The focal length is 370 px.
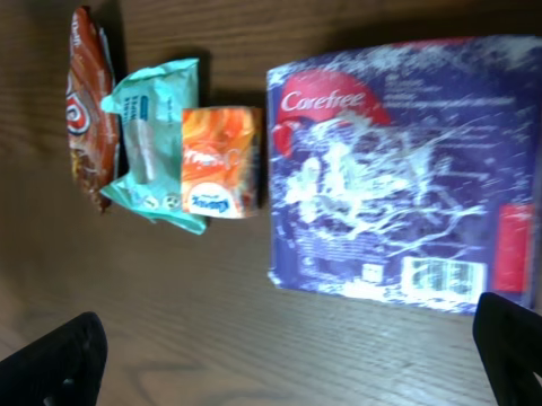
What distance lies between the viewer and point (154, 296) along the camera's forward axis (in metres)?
0.333

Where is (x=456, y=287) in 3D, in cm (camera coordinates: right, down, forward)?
(8.1, 3.7, 15.7)

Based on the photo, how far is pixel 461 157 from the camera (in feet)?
0.482

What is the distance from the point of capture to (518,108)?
13.5 cm

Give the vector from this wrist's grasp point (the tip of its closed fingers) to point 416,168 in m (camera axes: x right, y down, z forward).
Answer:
(0.060, -0.049, 0.060)

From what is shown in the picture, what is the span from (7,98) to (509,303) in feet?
1.632

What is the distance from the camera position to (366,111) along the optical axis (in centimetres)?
16.1

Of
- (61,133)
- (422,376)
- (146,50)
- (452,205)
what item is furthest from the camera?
(61,133)

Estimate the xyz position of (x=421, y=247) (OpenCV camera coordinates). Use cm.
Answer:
(6.7, 2.0, 16.0)

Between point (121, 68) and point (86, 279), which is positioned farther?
point (86, 279)

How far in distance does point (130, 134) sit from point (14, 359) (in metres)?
0.206

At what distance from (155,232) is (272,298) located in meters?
0.122

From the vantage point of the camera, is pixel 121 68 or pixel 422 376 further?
pixel 121 68

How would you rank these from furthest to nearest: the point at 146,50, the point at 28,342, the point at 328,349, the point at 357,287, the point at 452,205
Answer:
the point at 28,342 > the point at 146,50 > the point at 328,349 > the point at 357,287 > the point at 452,205

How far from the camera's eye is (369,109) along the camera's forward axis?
0.527ft

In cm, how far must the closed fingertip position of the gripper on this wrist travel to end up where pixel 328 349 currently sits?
17.7

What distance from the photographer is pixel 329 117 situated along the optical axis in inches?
6.77

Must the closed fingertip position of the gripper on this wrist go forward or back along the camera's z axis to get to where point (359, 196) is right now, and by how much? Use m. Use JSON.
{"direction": "forward", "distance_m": 0.073}

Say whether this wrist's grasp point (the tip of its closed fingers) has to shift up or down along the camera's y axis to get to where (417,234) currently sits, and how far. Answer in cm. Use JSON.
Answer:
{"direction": "up", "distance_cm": 2.1}

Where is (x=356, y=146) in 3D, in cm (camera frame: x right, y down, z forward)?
(3.8, -2.6, 16.3)

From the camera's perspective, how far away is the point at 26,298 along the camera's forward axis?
1.459ft

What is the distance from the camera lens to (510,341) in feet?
0.259

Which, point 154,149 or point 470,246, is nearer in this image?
point 470,246

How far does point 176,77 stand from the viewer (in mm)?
258

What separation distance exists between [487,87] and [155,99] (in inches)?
8.03

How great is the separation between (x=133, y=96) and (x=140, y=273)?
16.3 cm

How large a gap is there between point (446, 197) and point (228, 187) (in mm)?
132
